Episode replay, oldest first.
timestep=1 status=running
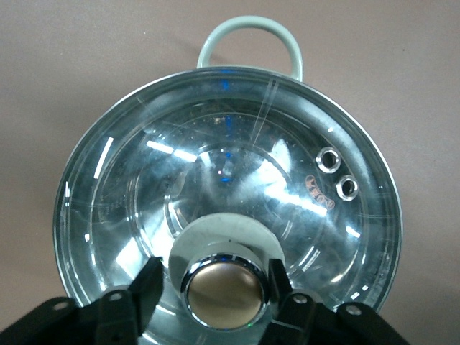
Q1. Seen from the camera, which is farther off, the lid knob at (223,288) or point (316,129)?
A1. point (316,129)

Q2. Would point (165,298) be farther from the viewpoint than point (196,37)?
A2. no

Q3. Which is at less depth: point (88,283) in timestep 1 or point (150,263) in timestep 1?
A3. point (150,263) in timestep 1

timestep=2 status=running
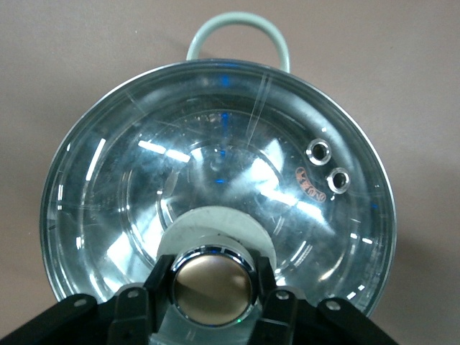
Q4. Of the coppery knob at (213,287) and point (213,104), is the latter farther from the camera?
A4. yes

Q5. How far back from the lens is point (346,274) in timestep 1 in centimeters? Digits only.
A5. 21.1

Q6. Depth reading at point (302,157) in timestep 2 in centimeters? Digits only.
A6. 19.7

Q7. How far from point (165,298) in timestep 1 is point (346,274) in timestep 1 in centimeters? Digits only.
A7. 13.6

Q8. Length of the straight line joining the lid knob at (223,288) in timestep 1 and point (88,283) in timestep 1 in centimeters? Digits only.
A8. 12.2

